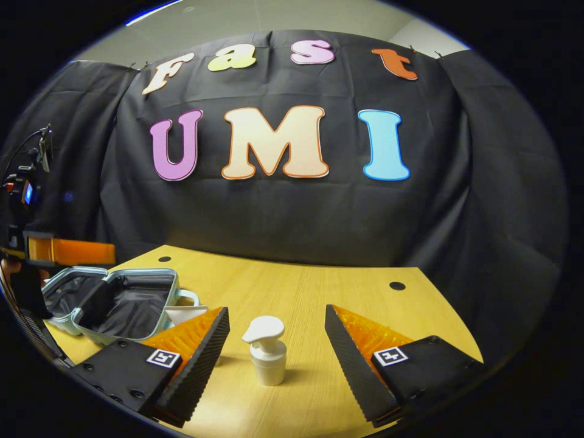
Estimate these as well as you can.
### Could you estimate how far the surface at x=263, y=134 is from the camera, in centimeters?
61.0

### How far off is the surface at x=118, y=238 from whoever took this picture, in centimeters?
72.0

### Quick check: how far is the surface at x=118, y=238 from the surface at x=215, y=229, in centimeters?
64.5

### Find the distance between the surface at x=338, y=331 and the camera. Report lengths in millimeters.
108

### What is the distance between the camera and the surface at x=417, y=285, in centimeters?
49.7

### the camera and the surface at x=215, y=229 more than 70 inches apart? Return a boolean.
False

